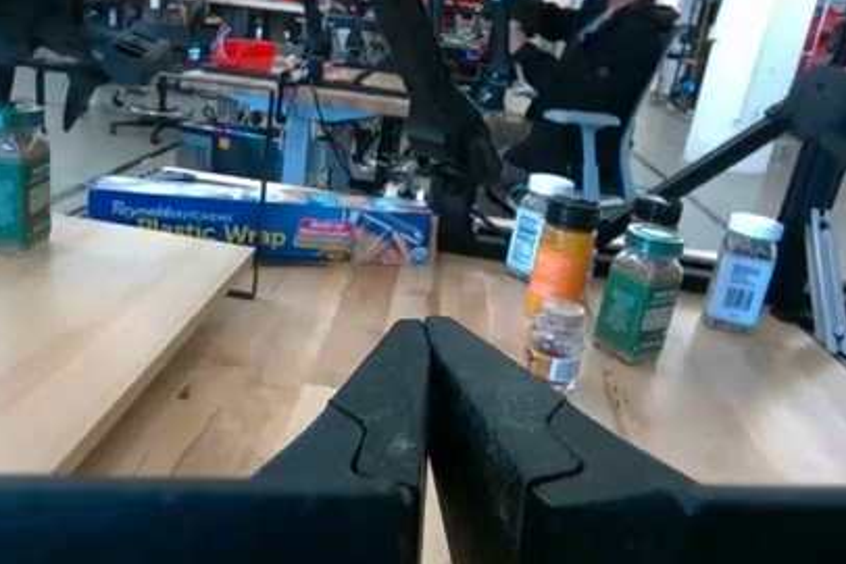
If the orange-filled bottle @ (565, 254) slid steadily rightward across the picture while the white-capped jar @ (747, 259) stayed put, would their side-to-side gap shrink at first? Yes.
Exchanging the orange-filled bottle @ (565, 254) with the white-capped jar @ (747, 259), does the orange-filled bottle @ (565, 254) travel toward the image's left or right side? Right.
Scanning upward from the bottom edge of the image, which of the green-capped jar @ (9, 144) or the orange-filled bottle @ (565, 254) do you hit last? The green-capped jar.
